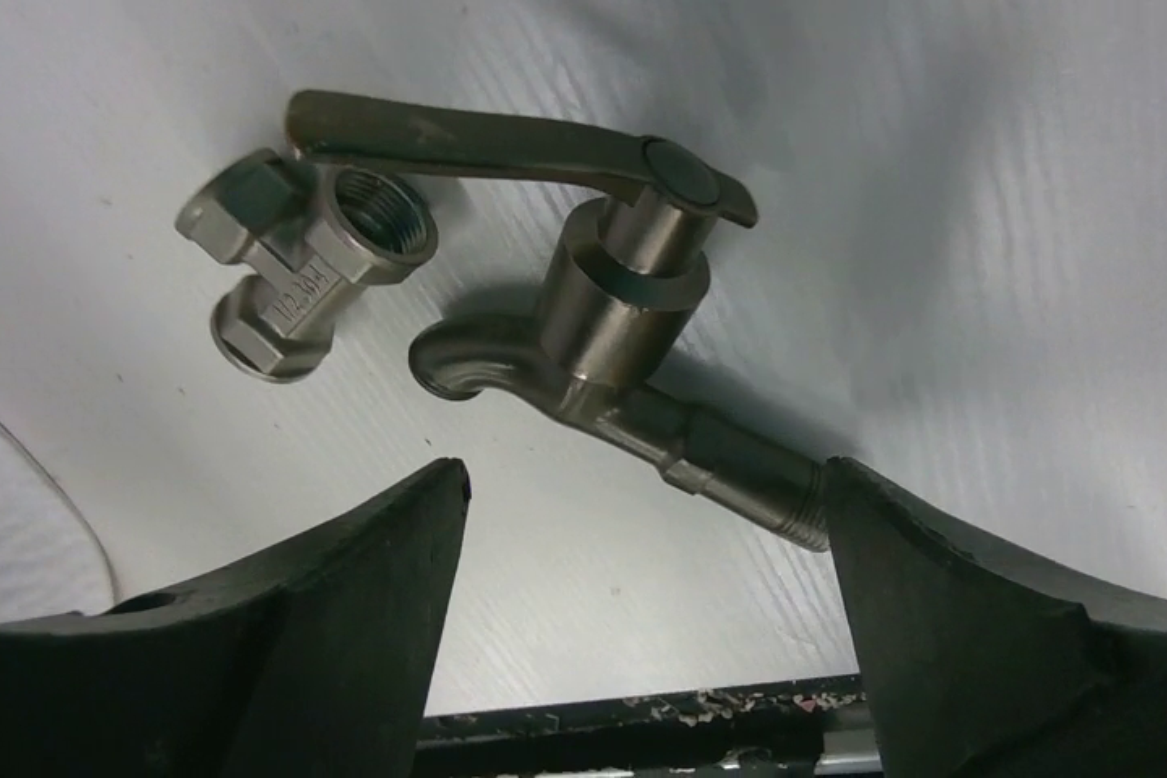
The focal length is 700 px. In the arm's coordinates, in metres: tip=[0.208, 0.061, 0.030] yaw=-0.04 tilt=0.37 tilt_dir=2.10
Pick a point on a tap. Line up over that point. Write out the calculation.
Tap: pixel (615, 324)
Going straight down, the gripper lands at: (647, 454)
Offset right in the image ≈ -0.004 m
Offset up in the image ≈ 0.035 m
Image right, in the arm's axes = (cos(yaw), sin(yaw)) = (cos(-0.04), sin(-0.04)) = (0.999, -0.040)
Image up, in the arm's axes = (-sin(yaw), cos(yaw)) = (0.040, 0.999)
Move = offset right × image right + offset up × image up = -0.004 × (0.999, -0.040) + 0.035 × (0.040, 0.999) = (-0.003, 0.035) m
Target = tip + move = (0.208, 0.061) + (-0.003, 0.035) = (0.205, 0.096) m
Length of the move = √((-0.003)² + 0.035²) = 0.035 m
Lined up before moving (within 0.02 m)? 0.035 ≥ 0.02, so no
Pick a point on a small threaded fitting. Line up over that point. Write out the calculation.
Small threaded fitting: pixel (297, 243)
Going straight down, the gripper lands at: (647, 454)
Offset right in the image ≈ -0.074 m
Offset up in the image ≈ 0.043 m
Image right, in the arm's axes = (cos(yaw), sin(yaw)) = (cos(-0.04), sin(-0.04)) = (0.999, -0.040)
Image up, in the arm's axes = (-sin(yaw), cos(yaw)) = (0.040, 0.999)
Move = offset right × image right + offset up × image up = -0.074 × (0.999, -0.040) + 0.043 × (0.040, 0.999) = (-0.072, 0.046) m
Target = tip + move = (0.208, 0.061) + (-0.072, 0.046) = (0.136, 0.107) m
Length of the move = √((-0.072)² + 0.046²) = 0.085 m
Lined up before moving (within 0.02 m)? 0.085 ≥ 0.02, so no
